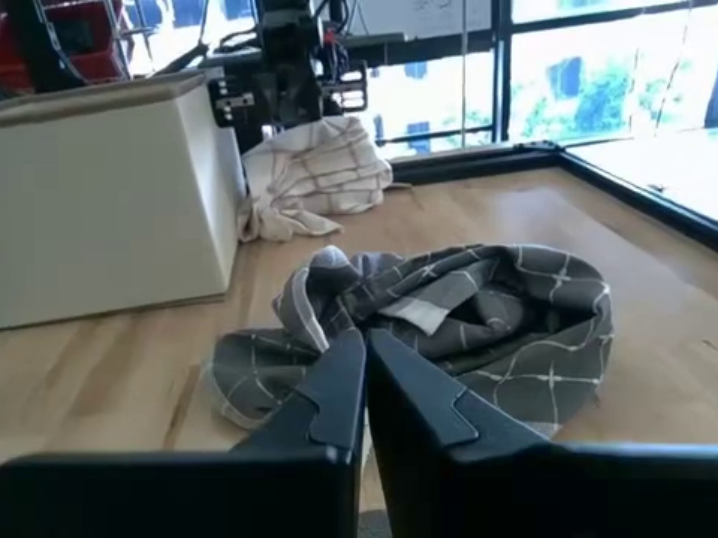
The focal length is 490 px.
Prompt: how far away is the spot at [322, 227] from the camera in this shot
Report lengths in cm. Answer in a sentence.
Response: Along the camera's viewing axis, the spot at [322, 227] is 62.1 centimetres out.

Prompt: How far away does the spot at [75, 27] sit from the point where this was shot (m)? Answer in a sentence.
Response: The spot at [75, 27] is at a depth of 2.127 metres.

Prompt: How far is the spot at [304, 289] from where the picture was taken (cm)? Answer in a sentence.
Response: Seen from the camera, the spot at [304, 289] lies at a depth of 30.7 centimetres.

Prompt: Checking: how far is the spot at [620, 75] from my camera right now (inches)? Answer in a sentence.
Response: Relative to the camera, the spot at [620, 75] sits at a depth of 119.3 inches.

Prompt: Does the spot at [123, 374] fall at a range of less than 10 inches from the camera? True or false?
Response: False

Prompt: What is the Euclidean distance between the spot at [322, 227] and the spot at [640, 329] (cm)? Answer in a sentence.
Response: Measured in 3D, the distance from the spot at [322, 227] to the spot at [640, 329] is 36.6 centimetres.

